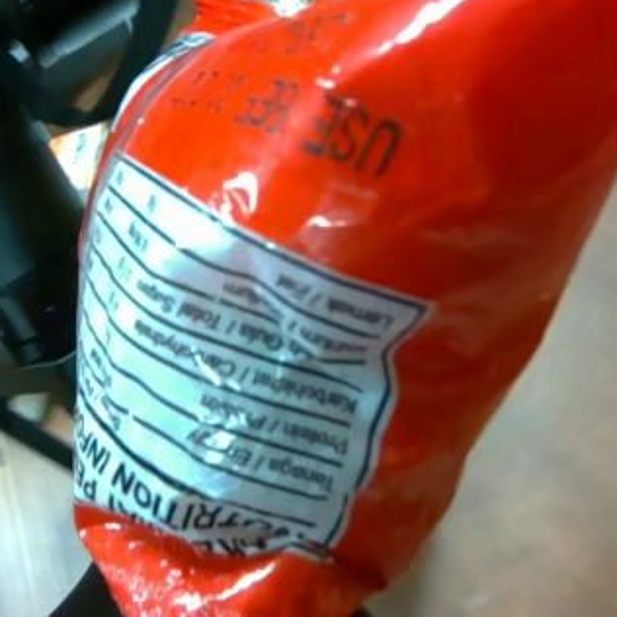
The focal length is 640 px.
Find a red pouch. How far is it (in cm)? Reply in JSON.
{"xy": [368, 149], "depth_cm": 6.0}
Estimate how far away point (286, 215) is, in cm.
6.2
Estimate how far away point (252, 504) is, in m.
0.07
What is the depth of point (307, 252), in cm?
6.2
